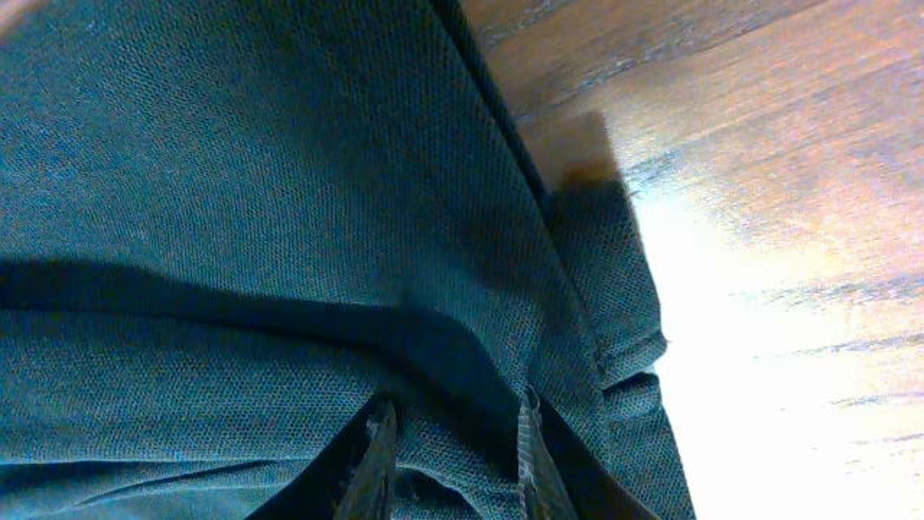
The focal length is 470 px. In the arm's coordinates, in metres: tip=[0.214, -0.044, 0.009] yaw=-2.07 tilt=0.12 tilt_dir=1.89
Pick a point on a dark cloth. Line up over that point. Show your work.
Dark cloth: at (293, 247)
Spot straight below the gripper: (462, 378)
Gap right in the picture: about -0.037 m
Gap up in the picture: about 0.030 m
Picture right, in the arm's axes = (cos(yaw), sin(yaw)) = (cos(-2.07), sin(-2.07)) = (-0.479, -0.878)
Picture up, in the arm's axes = (-sin(yaw), cos(yaw)) = (0.878, -0.479)
Move = gap right * picture right + gap up * picture up = -0.037 * (-0.479, -0.878) + 0.030 * (0.878, -0.479) = (0.044, 0.018) m
Target = tip + move = (0.214, -0.044) + (0.044, 0.018) = (0.258, -0.026) m
Distance to move = sqrt(0.044^2 + 0.018^2) = 0.048 m
Lined up already (within 0.02 m)? 0.048 >= 0.02, so no
